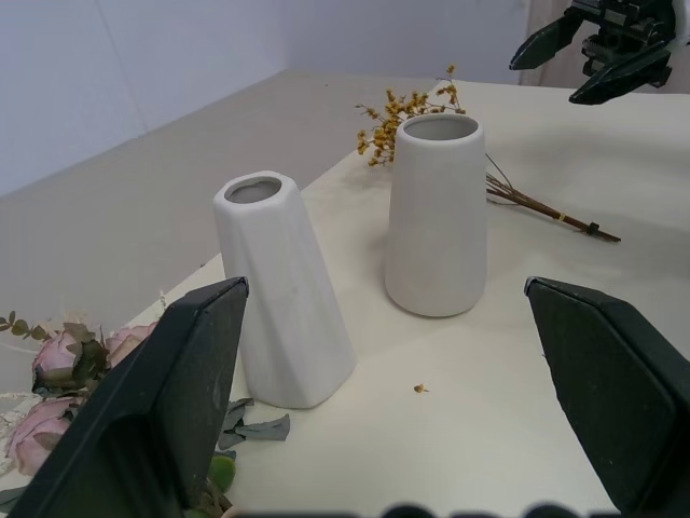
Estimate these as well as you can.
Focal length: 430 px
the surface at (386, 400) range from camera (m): 0.27
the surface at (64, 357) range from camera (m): 0.22
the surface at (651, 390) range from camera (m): 0.06
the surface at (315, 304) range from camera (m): 0.24
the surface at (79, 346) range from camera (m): 0.23
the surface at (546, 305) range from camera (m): 0.09
